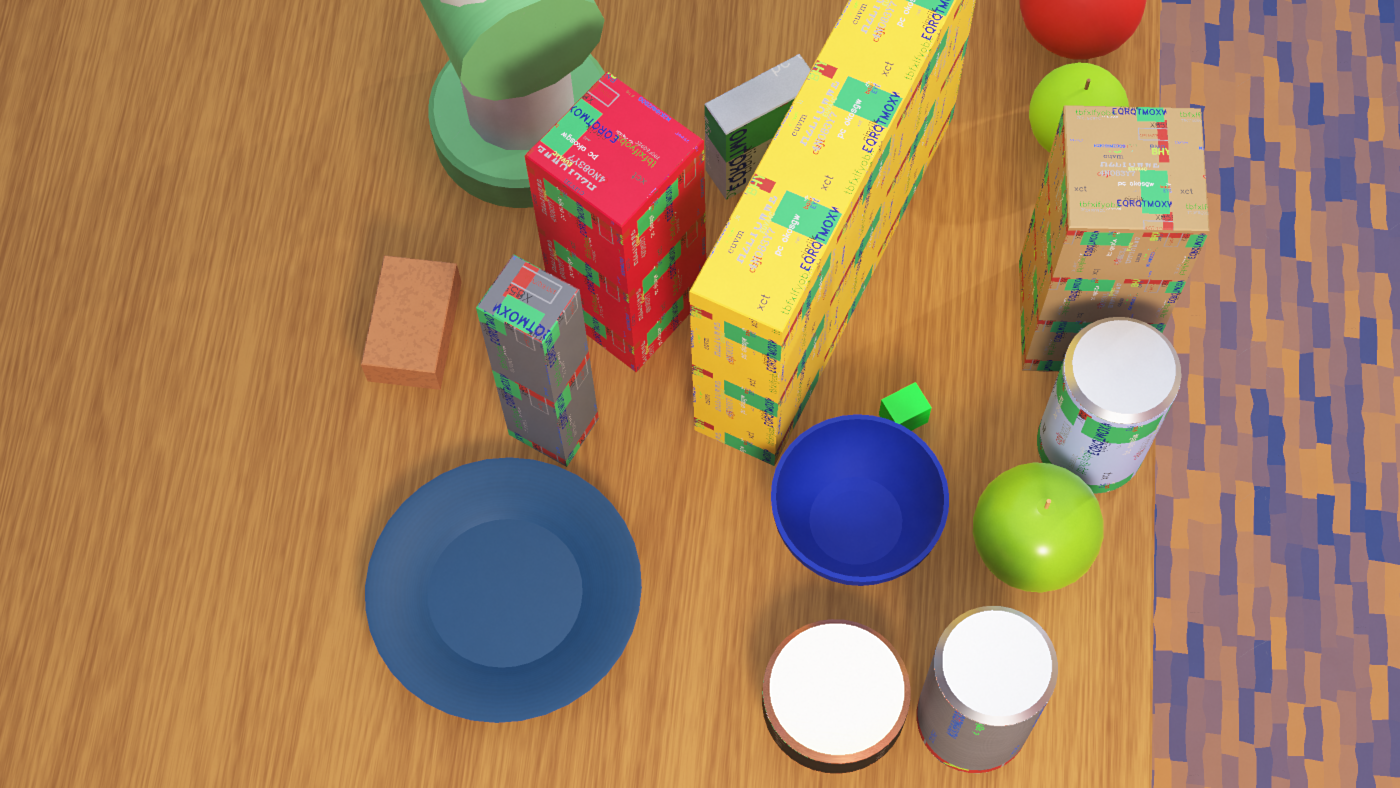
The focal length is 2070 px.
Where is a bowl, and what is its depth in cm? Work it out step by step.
Pixel: (859, 499)
Edge pixels: (786, 450), (932, 548)
Apparent size = sqrt((932 - 786)^2 + (548 - 450)^2) = 176 px
Physical size ≈ 10.4 cm
Depth = focal length * physical size / apparent size = 2070 * 10.4 / 176 = 122.3 cm
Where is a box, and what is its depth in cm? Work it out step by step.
Pixel: (539, 359)
Edge pixels: (491, 367), (588, 353)
Apparent size = sqrt((588 - 491)^2 + (367 - 353)^2) = 98 px
Physical size ≈ 5.6 cm
Depth = focal length * physical size / apparent size = 2070 * 5.6 / 98 = 118.3 cm
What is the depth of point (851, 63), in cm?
116.2
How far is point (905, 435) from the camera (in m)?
1.241
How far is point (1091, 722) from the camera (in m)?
1.216
